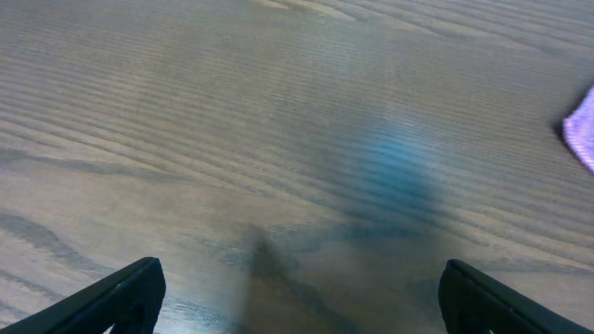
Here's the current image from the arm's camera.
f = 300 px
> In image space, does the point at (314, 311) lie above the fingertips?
no
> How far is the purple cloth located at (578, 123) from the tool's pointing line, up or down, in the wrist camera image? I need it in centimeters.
up 0.5 cm
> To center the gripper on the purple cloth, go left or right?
right
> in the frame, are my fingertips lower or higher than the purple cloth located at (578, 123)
lower
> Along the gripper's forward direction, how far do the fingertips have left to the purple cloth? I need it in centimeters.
14.0 cm
